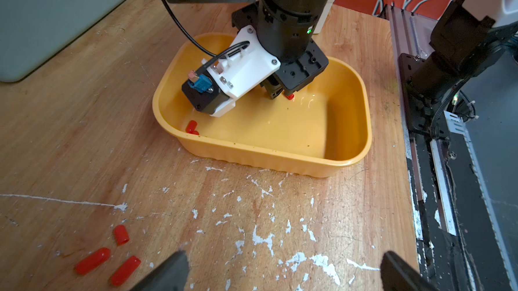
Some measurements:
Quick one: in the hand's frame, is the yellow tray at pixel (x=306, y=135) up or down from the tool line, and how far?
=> down: 2.6 cm
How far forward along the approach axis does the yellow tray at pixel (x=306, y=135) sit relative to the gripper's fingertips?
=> 20.7 cm
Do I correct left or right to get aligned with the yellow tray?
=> right
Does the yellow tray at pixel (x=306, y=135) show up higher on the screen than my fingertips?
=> yes
